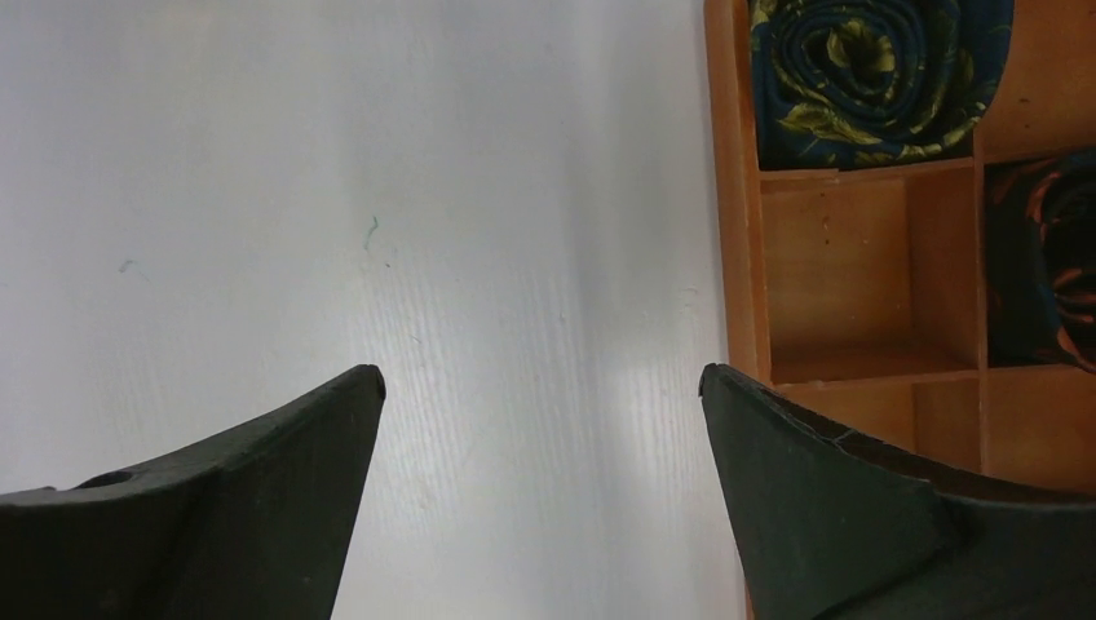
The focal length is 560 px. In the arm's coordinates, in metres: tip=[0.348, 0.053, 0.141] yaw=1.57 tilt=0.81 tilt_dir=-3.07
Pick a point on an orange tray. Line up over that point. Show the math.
Orange tray: pixel (733, 194)
Where the gripper would land: (562, 324)
Gap right in the picture ≈ 0.074 m
Gap up in the picture ≈ 0.059 m
Picture right, in the arm's axes = (cos(yaw), sin(yaw)) = (cos(1.57), sin(1.57)) = (0.001, 1.000)
Picture up, in the arm's axes = (-sin(yaw), cos(yaw)) = (-1.000, 0.001)
Move = gap right · picture right + gap up · picture up = 0.074 · (0.001, 1.000) + 0.059 · (-1.000, 0.001) = (-0.059, 0.074) m
Target = tip + move = (0.348, 0.053) + (-0.059, 0.074) = (0.289, 0.127) m
Length of the move = √((-0.059)² + 0.074²) = 0.095 m
Lined up already (within 0.02 m)? 0.095 ≥ 0.02, so no
